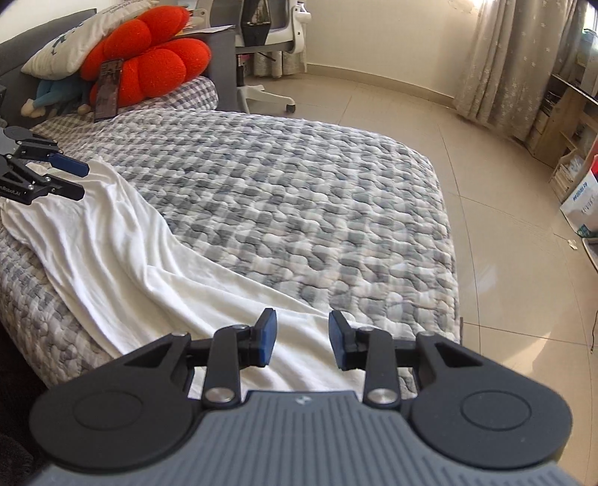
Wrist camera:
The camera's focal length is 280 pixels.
As seen in the photo, which lies farther from the camera: the spot at pixel (182, 138) or the office chair near (276, 22)? The office chair near (276, 22) is the more distant one.
As seen in the photo, which lies farther from the camera: the phone near (108, 89) or the white garment near (111, 254)? The phone is the more distant one.
As seen in the photo, which lies farther from the camera: the spot at pixel (293, 34) or the spot at pixel (292, 258)? The spot at pixel (293, 34) is the more distant one.
As seen in the photo, which lies farther from the camera: the spot at pixel (527, 358) or the spot at pixel (200, 302)? The spot at pixel (527, 358) is the more distant one.
As seen in the photo, which lies farther from the camera: the spot at pixel (509, 198) or the spot at pixel (196, 162)? The spot at pixel (509, 198) is the more distant one.
